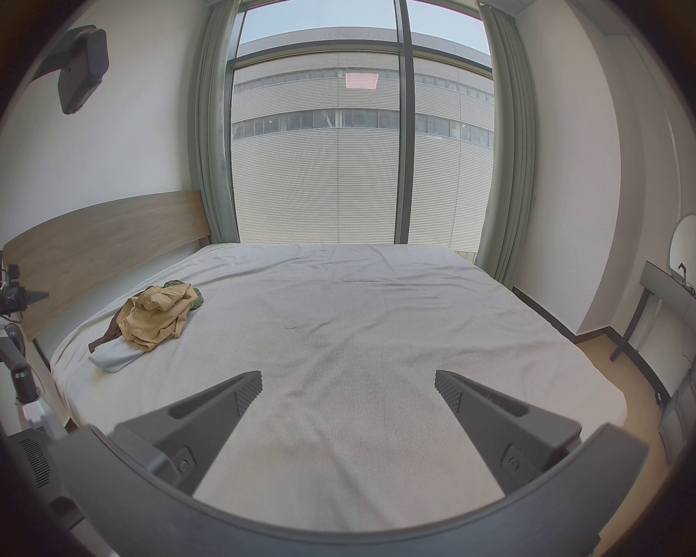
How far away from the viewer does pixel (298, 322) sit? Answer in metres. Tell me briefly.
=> It's 0.53 meters away.
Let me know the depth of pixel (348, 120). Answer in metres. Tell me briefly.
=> About 1.18 meters.
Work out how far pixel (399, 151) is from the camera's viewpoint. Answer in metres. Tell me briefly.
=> The camera is 1.26 meters from pixel (399, 151).
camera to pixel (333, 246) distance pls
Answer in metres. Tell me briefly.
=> Roughly 1.29 meters from the viewpoint.
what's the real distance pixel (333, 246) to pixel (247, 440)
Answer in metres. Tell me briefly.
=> Just about 1.17 meters.
